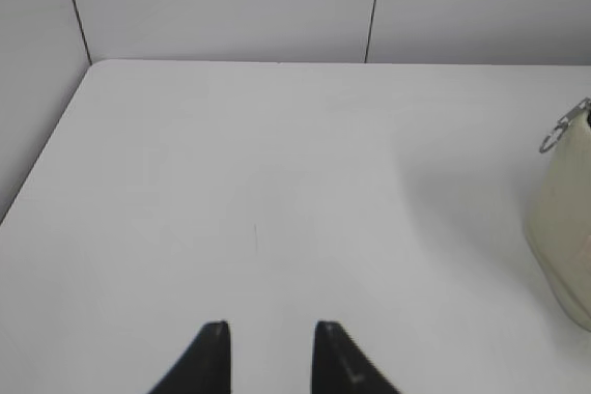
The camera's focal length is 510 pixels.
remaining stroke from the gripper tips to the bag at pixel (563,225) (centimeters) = 27.4
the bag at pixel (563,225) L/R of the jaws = right
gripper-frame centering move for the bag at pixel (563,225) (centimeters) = right 23.2, down 7.3
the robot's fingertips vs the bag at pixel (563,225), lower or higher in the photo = lower
